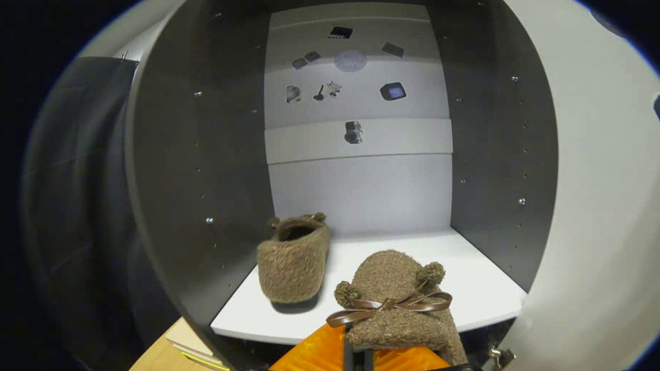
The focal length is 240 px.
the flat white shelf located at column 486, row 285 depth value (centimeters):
19.0
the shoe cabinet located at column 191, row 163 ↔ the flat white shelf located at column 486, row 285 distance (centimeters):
34.0
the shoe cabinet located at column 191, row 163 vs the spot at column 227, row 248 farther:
spot at column 227, row 248
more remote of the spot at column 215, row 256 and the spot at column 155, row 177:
spot at column 215, row 256
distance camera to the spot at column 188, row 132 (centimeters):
20.1
